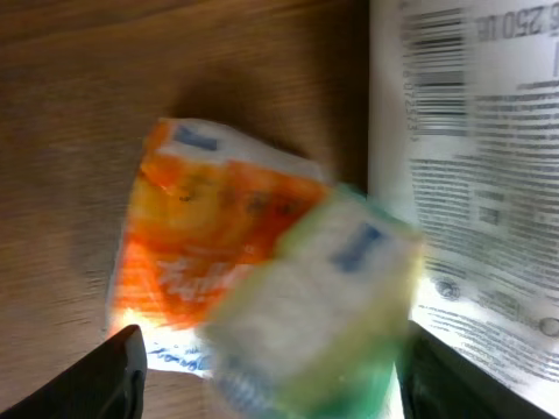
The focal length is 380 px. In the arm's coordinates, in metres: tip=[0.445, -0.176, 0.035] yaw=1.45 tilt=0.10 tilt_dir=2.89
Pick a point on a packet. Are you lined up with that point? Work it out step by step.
Packet: pixel (224, 190)
Spot straight below the gripper: (270, 344)
Error right in the picture ≈ -0.012 m
Error up in the picture ≈ 0.038 m
Picture right, in the arm's axes = (cos(yaw), sin(yaw)) = (cos(1.45), sin(1.45)) = (0.121, 0.993)
Picture up, in the arm's axes = (-sin(yaw), cos(yaw)) = (-0.993, 0.121)
Move = error right × picture right + error up × picture up = -0.012 × (0.121, 0.993) + 0.038 × (-0.993, 0.121) = (-0.039, -0.007) m
Goal = tip + move = (0.445, -0.176) + (-0.039, -0.007) = (0.406, -0.183) m
Distance to move = √((-0.039)² + (-0.007)²) = 0.040 m
Lined up (within 0.02 m)? 0.040 ≥ 0.02, so no
